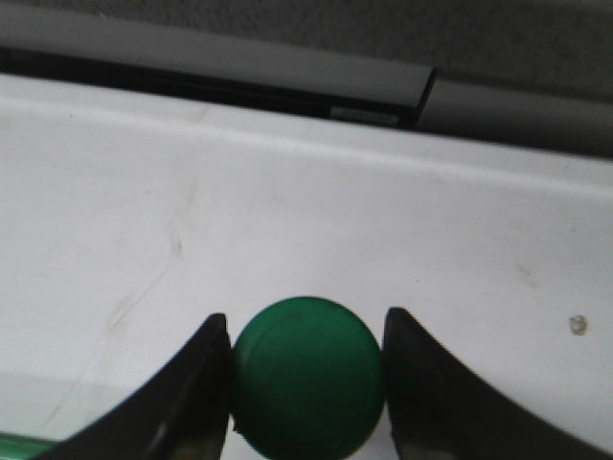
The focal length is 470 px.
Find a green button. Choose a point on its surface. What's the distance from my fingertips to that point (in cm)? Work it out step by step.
Where the fingertips would meet: at (312, 347), depth ≈ 11.7 cm
Green button: at (307, 382), depth ≈ 9.7 cm
Ahead = object depth − fingertip depth = 9.7 − 11.7 = -2.0 cm
Right of the fingertips ≈ -0.1 cm
Down from the fingertips ≈ 0.2 cm
Straight-line distance = √(ahead² + right² + down²) = √((-2.0)² + (-0.1)² + 0.2²) = 2.0 cm
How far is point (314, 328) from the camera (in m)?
0.10
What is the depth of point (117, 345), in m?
0.21
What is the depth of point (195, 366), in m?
0.09
